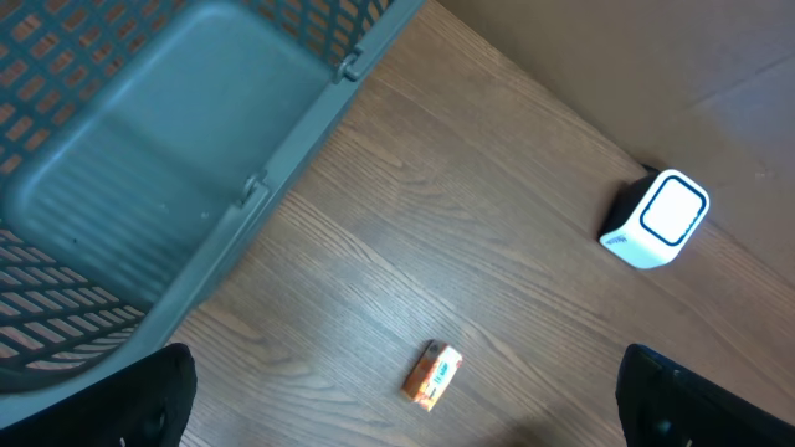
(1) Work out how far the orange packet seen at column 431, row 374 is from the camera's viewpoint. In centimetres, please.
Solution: 46.4 cm from the camera.
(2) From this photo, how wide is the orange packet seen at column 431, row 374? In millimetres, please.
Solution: 45 mm, roughly.
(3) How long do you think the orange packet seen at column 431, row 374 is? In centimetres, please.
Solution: close to 7.3 cm
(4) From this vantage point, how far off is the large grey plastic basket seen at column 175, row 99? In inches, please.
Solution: It's about 19.2 in away.
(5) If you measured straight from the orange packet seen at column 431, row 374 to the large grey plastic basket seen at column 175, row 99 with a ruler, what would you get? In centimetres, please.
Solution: It comes to 45.0 cm.
